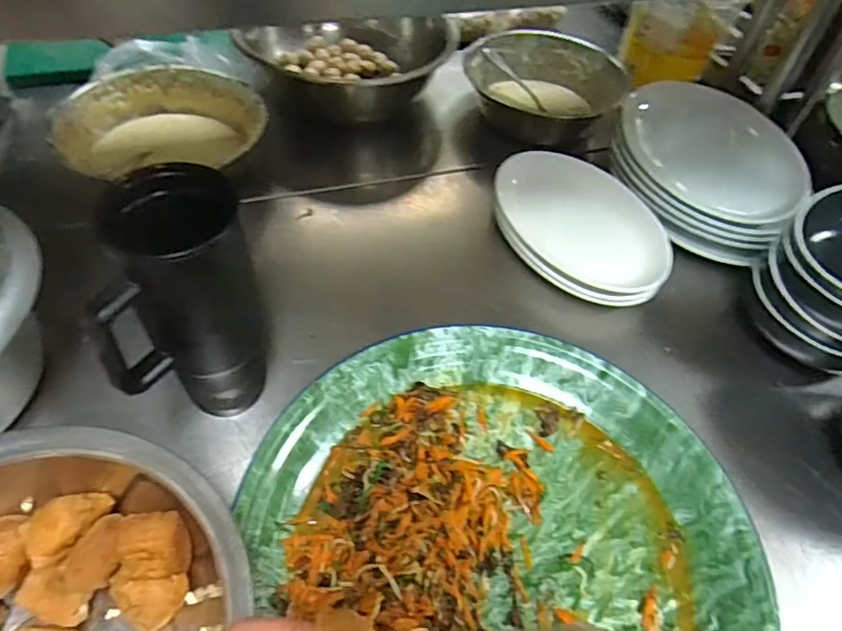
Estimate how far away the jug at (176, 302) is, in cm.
48.5
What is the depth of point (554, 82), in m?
0.911
